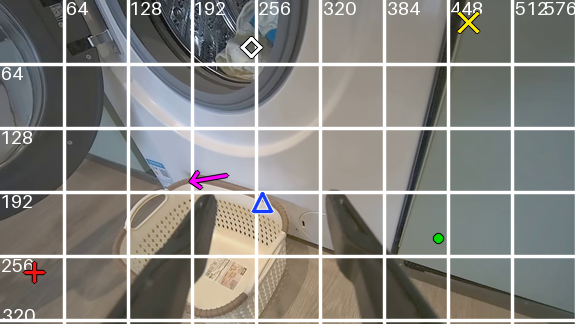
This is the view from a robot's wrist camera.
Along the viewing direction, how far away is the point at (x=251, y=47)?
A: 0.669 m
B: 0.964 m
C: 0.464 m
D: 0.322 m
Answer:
C
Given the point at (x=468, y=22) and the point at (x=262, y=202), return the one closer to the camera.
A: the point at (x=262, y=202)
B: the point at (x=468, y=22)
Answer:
B
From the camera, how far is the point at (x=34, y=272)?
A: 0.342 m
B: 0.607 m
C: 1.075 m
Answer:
B
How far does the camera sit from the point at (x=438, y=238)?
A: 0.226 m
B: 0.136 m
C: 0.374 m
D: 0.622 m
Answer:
C
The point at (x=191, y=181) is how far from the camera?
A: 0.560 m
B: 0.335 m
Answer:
A
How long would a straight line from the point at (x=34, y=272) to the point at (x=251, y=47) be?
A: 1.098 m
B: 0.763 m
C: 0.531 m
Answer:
B
